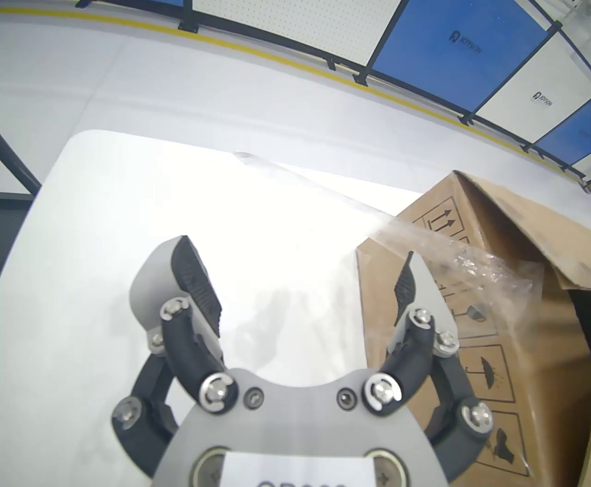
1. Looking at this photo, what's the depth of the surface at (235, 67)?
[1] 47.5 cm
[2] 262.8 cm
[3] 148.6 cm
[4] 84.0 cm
[3] 148.6 cm
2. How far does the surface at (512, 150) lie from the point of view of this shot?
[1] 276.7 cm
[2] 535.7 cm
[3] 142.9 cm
[1] 276.7 cm
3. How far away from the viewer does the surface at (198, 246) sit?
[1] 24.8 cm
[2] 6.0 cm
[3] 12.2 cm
[1] 24.8 cm
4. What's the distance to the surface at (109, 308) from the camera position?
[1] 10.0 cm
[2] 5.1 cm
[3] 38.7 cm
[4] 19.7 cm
[4] 19.7 cm
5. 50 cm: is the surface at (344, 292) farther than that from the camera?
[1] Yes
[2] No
[2] No
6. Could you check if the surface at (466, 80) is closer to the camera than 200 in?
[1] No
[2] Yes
[2] Yes
